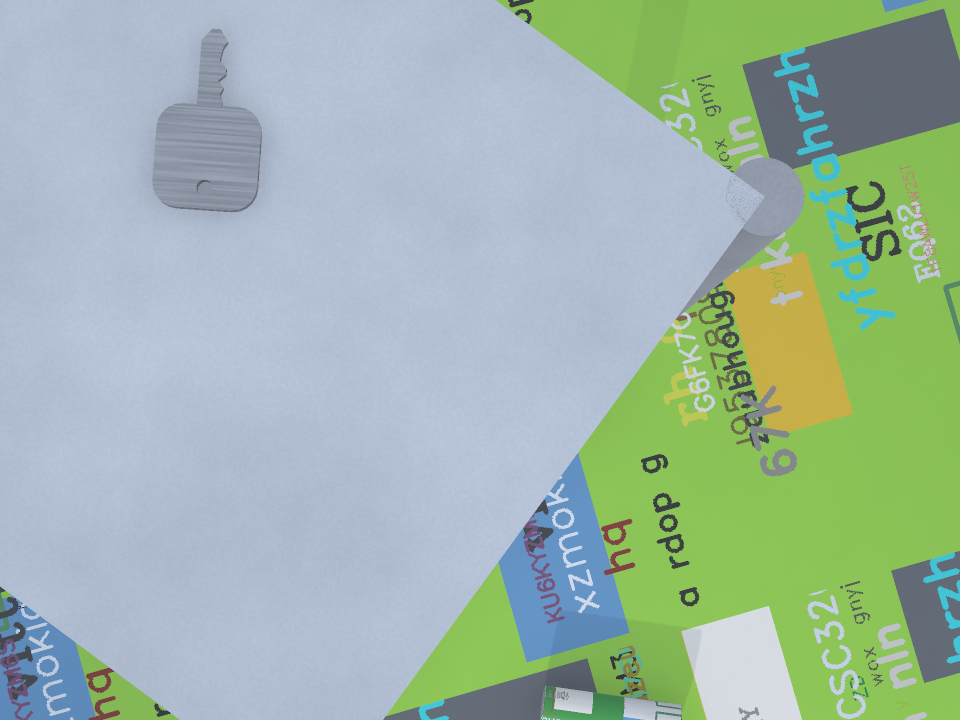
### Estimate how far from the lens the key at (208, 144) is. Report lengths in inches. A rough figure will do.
approx. 22 inches

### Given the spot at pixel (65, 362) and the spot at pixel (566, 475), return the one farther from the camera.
the spot at pixel (566, 475)

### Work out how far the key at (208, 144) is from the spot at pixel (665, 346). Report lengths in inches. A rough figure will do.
approx. 25 inches

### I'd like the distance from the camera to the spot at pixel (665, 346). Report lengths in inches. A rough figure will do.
approx. 47 inches

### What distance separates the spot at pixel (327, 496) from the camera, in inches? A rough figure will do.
approx. 22 inches

